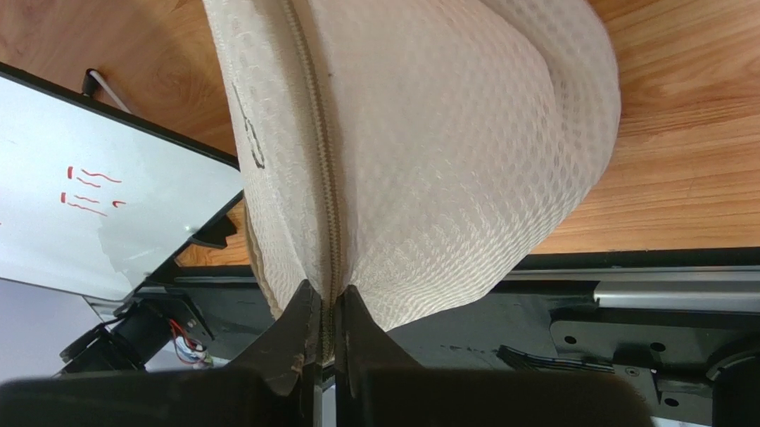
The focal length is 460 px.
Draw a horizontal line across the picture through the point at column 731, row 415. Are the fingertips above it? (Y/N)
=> Y.
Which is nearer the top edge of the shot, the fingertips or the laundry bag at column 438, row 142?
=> The laundry bag at column 438, row 142 is closer to the top edge than the fingertips.
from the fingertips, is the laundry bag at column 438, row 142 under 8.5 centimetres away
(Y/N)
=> Y
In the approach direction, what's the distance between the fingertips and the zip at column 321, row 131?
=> Estimated 14 millimetres.
